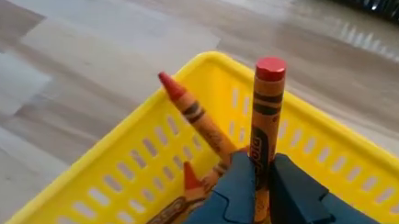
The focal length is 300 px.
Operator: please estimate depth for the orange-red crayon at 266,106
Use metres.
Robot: Estimated at 0.088 metres.
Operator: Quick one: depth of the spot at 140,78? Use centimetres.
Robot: Roughly 21.0 centimetres.
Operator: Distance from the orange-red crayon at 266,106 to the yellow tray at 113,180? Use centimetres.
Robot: 7.2 centimetres
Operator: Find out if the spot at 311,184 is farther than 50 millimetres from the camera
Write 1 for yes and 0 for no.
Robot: 1
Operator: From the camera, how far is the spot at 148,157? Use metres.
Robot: I'd say 0.134 metres.
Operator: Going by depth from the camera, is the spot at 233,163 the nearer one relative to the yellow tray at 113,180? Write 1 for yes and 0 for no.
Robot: 1
